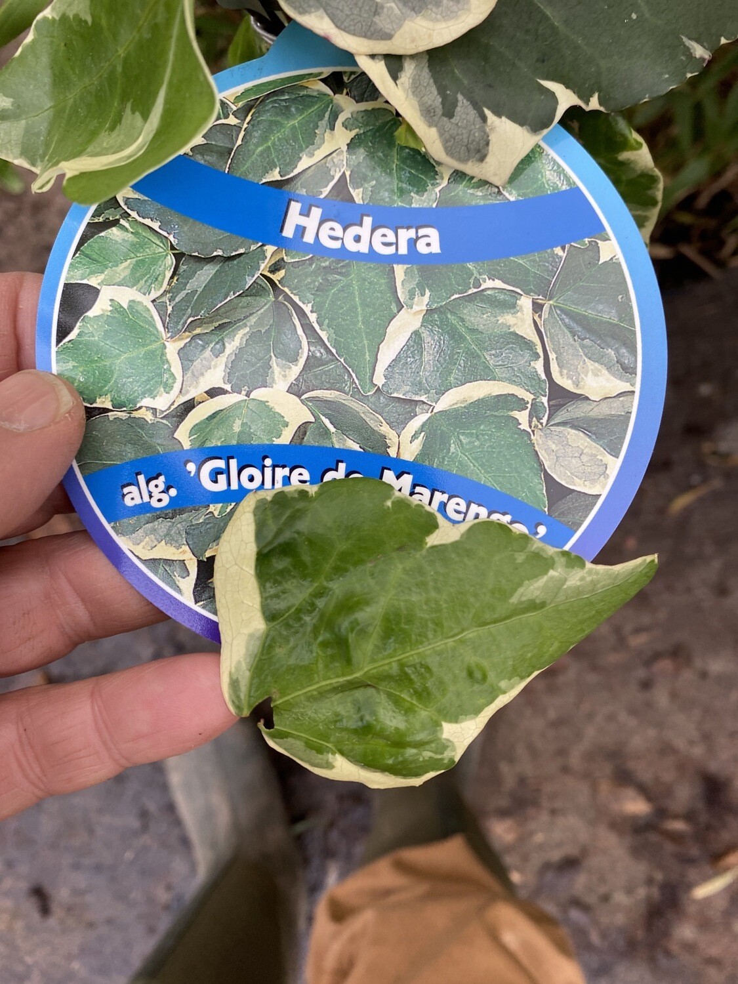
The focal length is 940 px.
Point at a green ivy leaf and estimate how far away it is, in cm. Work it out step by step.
Location: (391, 623)
Edge pixels: (224, 632), (651, 576)
Apparent span = √((651 − 224)² + (632 − 576)²) = 431 px
Physical span ≈ 6.9 cm
Distance from the camera = focal length × physical span ÷ apparent span = 940 × 6.9 ÷ 431 = 15.0 cm
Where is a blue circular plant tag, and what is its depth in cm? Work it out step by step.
Location: (348, 330)
Edge pixels: (37, 334), (662, 320)
Apparent span = √((662 − 37)² + (334 − 320)²) = 625 px
Physical span ≈ 10.7 cm
Distance from the camera = focal length × physical span ÷ apparent span = 940 × 10.7 ÷ 625 = 16.1 cm
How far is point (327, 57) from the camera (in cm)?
15.0
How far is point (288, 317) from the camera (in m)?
0.160
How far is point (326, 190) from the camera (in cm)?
15.6
